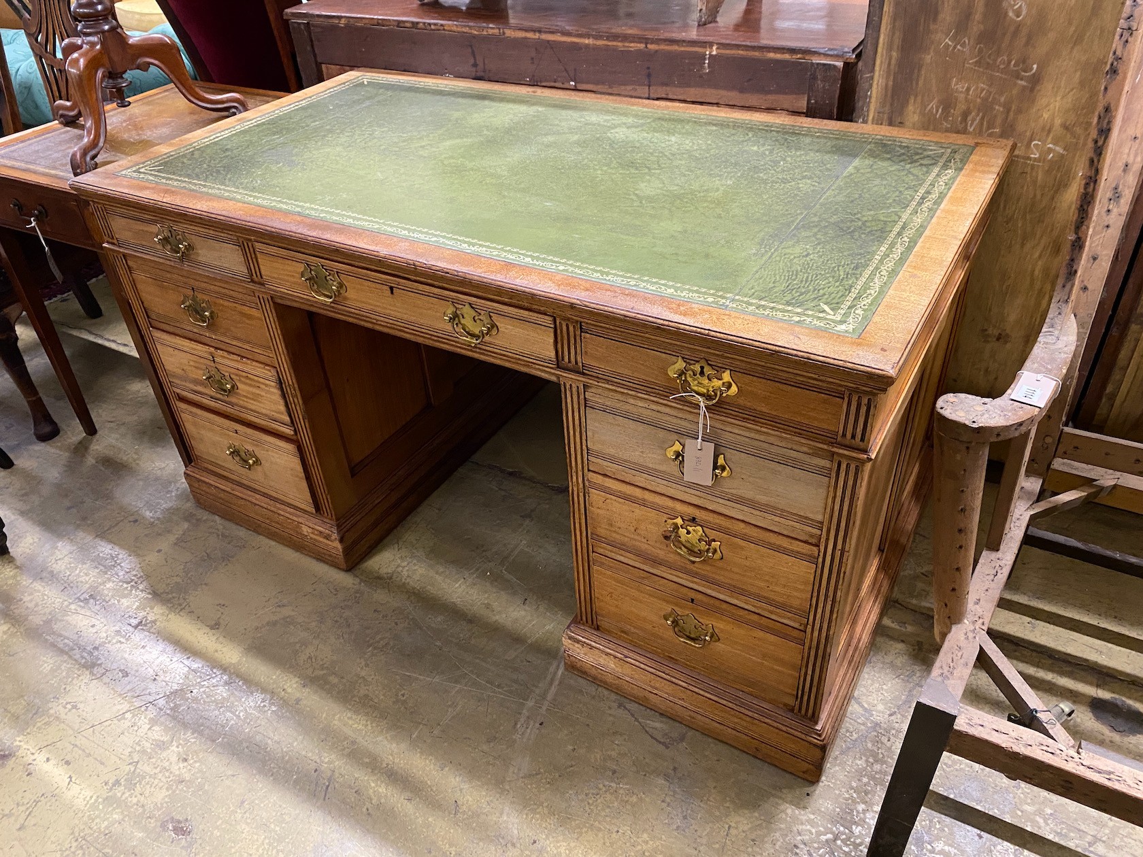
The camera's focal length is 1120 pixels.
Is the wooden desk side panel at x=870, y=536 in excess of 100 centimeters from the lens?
yes
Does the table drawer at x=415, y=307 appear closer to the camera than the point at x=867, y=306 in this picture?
no
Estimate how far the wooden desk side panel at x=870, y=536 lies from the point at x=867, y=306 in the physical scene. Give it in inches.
20.1 inches or so.
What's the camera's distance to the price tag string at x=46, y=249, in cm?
The depth is 234.3 centimeters.
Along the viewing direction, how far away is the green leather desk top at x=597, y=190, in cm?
174.8 centimeters from the camera.
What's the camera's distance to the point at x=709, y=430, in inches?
Roughly 60.4 inches from the viewpoint.
